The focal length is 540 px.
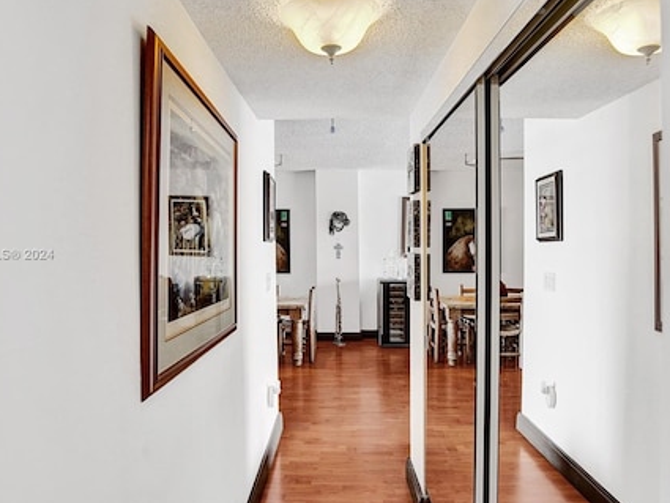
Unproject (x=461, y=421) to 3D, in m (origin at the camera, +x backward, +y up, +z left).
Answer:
(-2.05, -0.66, -0.49)

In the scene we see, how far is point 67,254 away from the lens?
97 cm

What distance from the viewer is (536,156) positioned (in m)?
1.33

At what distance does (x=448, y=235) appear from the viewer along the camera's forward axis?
2264mm

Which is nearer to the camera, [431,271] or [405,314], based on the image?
[431,271]

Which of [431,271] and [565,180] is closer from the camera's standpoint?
[565,180]

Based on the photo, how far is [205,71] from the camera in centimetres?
203

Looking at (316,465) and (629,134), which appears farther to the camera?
(316,465)

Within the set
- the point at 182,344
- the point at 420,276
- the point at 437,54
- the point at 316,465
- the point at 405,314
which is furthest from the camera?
the point at 405,314

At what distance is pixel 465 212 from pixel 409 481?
1844 millimetres

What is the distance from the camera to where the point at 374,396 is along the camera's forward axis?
492cm

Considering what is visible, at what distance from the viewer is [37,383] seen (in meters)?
0.88

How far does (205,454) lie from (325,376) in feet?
12.8

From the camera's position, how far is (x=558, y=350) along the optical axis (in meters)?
1.22

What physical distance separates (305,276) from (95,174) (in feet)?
22.4

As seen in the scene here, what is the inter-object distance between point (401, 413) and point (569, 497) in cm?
333

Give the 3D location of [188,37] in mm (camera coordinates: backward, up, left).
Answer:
(-1813, 713, 486)

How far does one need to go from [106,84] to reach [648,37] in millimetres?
1008

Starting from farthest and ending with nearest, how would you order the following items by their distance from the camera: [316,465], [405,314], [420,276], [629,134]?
[405,314] > [316,465] > [420,276] > [629,134]

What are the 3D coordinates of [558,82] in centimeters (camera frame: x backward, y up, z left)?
(-124, 39, -52)

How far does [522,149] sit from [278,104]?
5.99 ft

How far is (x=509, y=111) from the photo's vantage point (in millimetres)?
1548

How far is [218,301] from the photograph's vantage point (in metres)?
2.02
